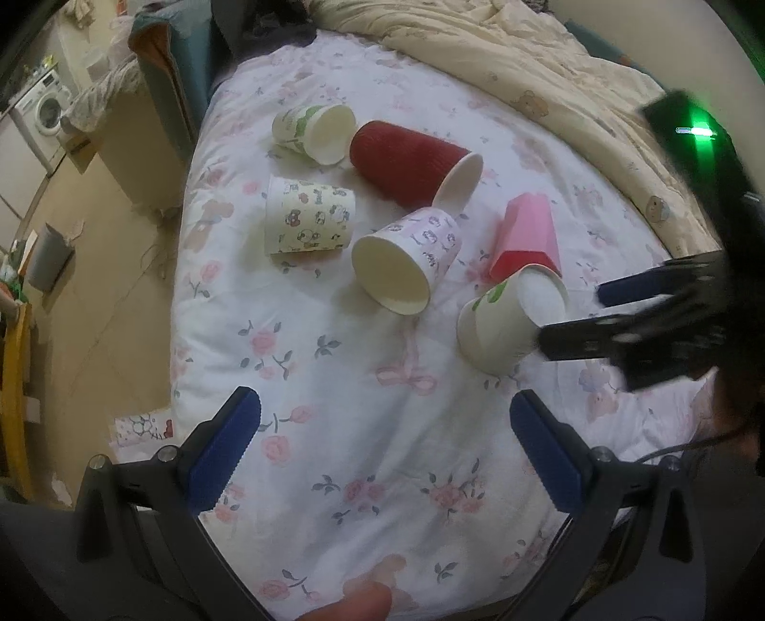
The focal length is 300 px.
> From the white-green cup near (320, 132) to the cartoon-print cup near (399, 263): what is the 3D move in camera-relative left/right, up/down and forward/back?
7.8 centimetres right, 15.3 centimetres down, 6.4 centimetres back
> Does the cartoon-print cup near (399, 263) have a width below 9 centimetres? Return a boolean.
true
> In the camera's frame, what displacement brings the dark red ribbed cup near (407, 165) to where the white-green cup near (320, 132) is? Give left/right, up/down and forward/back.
8.8 centimetres left, 5.7 centimetres up, 2.5 centimetres forward
